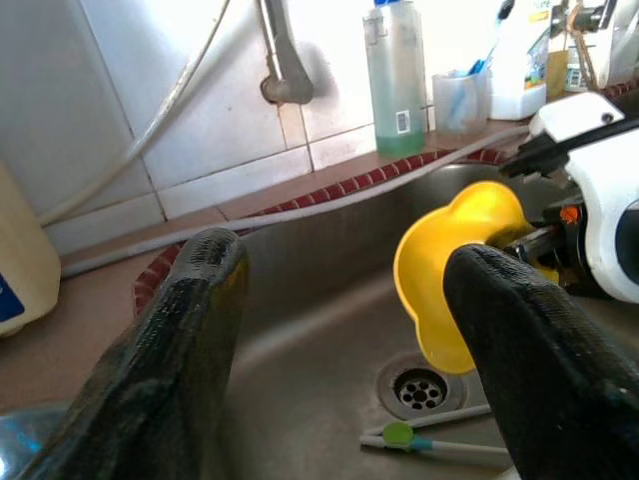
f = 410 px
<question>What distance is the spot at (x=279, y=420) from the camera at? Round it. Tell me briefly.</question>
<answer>That's 38 cm.</answer>
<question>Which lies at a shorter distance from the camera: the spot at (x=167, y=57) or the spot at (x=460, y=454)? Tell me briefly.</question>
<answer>It looks like the spot at (x=460, y=454) is nearer.</answer>
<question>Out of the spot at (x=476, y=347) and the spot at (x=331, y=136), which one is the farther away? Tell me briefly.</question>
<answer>The spot at (x=331, y=136), I'd say.</answer>
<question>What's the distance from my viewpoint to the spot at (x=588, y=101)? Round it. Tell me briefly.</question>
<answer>19 cm or so.</answer>
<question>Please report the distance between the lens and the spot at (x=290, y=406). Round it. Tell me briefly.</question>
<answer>It's roughly 39 cm from the lens.</answer>
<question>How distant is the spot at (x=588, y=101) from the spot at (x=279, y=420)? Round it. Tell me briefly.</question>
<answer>It's about 35 cm.</answer>
